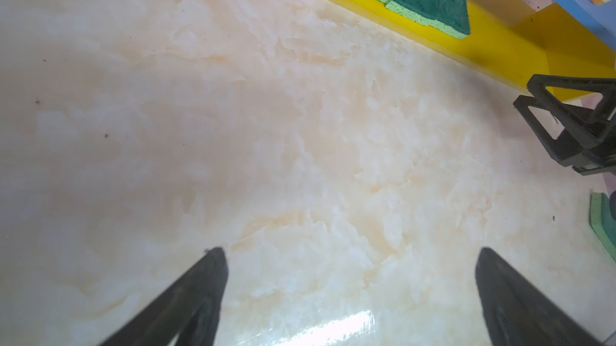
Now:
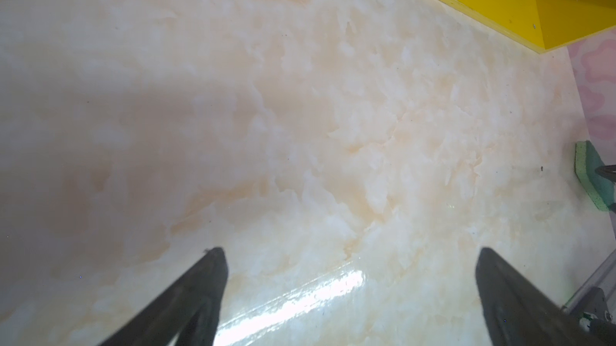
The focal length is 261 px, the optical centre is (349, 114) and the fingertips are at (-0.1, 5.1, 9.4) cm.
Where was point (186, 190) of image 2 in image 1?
[244, 216]
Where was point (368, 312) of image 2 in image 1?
[382, 340]
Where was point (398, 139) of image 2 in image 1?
[413, 183]
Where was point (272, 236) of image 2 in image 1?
[305, 260]
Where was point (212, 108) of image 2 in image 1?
[267, 151]
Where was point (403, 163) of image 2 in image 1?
[417, 204]
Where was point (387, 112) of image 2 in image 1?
[404, 157]
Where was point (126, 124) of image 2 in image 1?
[207, 161]
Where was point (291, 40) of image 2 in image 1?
[327, 96]
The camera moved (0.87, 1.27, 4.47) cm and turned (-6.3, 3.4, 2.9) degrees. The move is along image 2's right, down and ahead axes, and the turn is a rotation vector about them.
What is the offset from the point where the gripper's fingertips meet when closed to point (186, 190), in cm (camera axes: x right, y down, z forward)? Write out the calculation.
In image 1: (244, 216)
Lens distortion: small
Corrected for the turn = (244, 216) rotated by (6.3, -3.4, -2.9) degrees = (234, 192)
Disparity in x = 234 − 186 = 48 px
Pixels from centre = 234 − 349 = -115 px
Depth = (focal length × move right − pixels from centre × move ahead) ÷ disparity = (261 × 0.87 − (-115) × 4.47) ÷ 48 = (227.07 − (-514.05)) ÷ 48 = 741.12 ÷ 48 = 15.4 cm
Right of the camera ≈ -9.7 cm
Down from the camera ≈ 4.2 cm
From the fingertips = (right, down, depth) − fingertips = (-9.7, 4.2, 15.4) − (-0.1, 5.1, 9.4) = (-9.6, -0.9, 6.0) cm
If I closed now, would that point be between the fingertips? no
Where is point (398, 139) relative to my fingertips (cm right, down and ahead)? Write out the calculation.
In image 1: (413, 183)
Lens distortion: small, but non-square pixels can throw off triangulation
Estimated depth ≈ 25.4 cm
Right of the camera = (x − centre x) × depth ÷ focal length = (398 − 349) × 25.4 ÷ 261 = 4.8 cm
Down from the camera = (y − centre y) × depth ÷ focal length = (139 − 114) × 25.4 ÷ 261 = 2.4 cm
From the fingertips = (right, down, depth) − fingertips = (4.8, 2.4, 25.4) − (-0.1, 5.1, 9.4) = (4.9, -2.7, 16.0) cm
If I closed now, would that point be between the fingertips? no
